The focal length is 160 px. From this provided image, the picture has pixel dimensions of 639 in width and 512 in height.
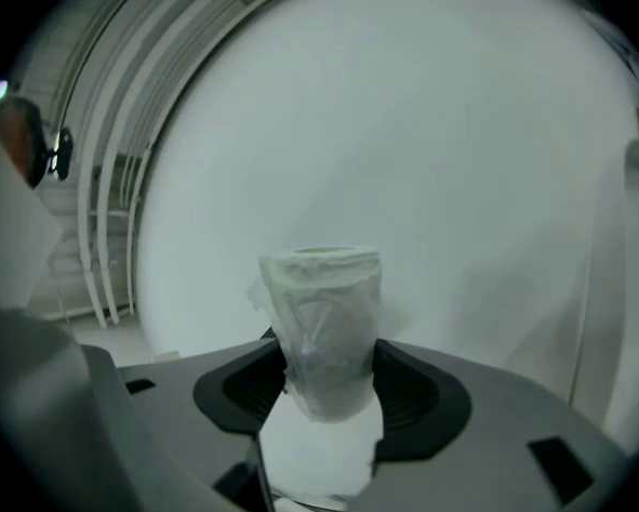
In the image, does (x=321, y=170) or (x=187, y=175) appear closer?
(x=321, y=170)

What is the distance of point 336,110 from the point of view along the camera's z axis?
0.787 feet

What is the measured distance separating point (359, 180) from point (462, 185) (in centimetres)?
15.1

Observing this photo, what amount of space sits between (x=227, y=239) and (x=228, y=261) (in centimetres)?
5.1

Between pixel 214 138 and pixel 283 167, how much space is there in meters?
0.349

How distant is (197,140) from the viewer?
0.455m

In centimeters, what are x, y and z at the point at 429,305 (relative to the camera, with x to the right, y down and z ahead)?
(15.7, 7.1, 19.8)

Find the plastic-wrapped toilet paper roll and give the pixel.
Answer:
[323,329]

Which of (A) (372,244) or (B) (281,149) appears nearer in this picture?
(A) (372,244)

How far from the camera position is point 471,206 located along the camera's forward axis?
16.8 cm

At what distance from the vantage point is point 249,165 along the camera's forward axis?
32.6 cm

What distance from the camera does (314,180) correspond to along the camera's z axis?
0.263 m

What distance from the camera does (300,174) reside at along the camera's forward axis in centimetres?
27.3

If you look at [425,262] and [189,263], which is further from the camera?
[189,263]

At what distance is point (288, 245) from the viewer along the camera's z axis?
0.288 meters

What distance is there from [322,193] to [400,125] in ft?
0.557

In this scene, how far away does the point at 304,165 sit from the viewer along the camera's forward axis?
27.0 cm

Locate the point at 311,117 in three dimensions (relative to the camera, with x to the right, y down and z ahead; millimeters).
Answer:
(-17, -268, 261)
